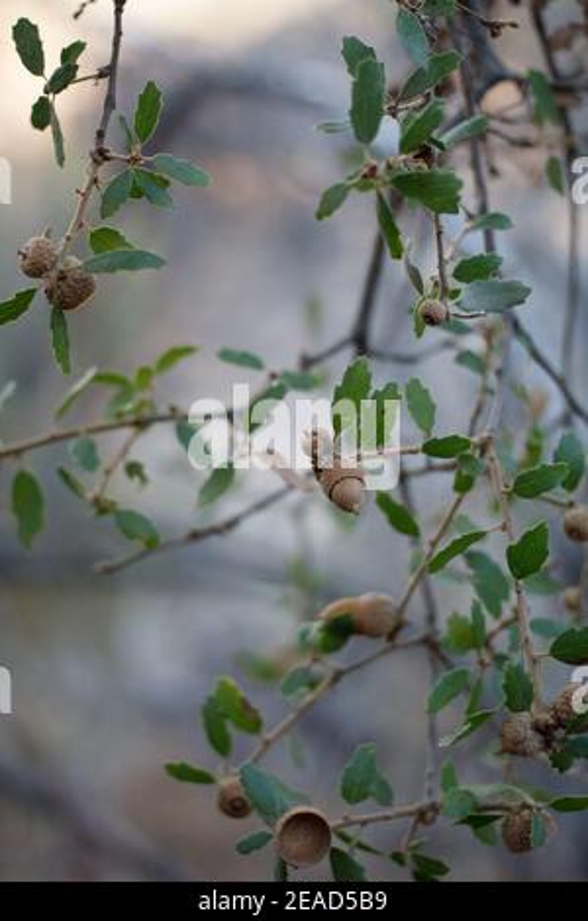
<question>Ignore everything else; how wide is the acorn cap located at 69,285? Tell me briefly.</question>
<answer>Around 0.012 metres across.</answer>
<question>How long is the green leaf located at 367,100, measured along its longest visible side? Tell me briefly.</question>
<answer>Somewhere around 0.021 metres.</answer>
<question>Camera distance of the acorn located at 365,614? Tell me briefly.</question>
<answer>Around 0.634 metres.</answer>
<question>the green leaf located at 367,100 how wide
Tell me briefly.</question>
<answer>Around 0.008 metres, I'd say.</answer>
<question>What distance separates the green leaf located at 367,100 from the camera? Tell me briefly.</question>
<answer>Depth: 0.479 metres.</answer>
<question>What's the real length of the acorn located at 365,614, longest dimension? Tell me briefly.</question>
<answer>Approximately 0.025 metres.</answer>
